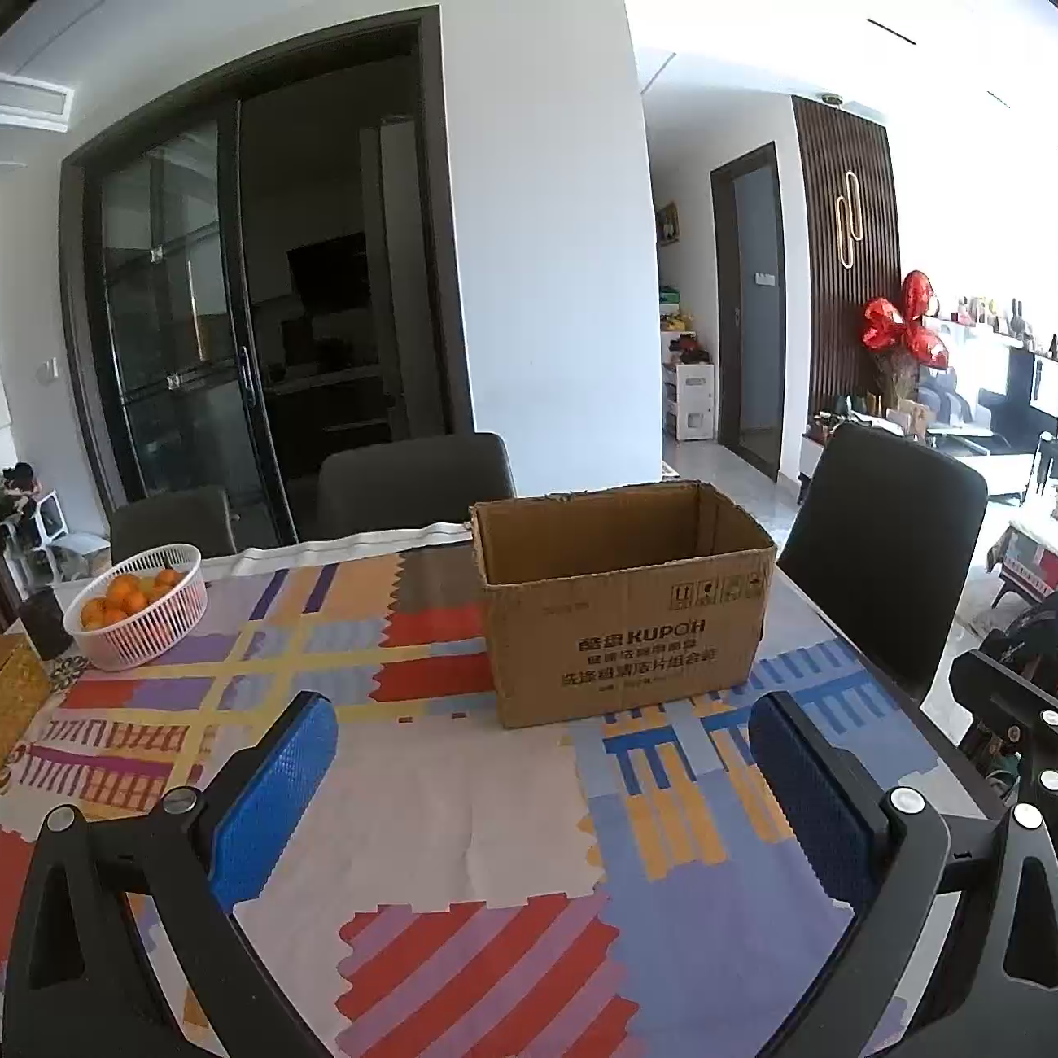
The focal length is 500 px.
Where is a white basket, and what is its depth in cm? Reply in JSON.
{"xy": [142, 611], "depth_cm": 48.8}
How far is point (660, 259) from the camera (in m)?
3.960
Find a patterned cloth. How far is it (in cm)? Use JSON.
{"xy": [419, 815], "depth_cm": 34.2}
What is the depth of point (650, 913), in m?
0.257
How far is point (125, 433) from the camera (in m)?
1.427
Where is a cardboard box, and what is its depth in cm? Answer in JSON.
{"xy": [622, 611], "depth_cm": 36.6}
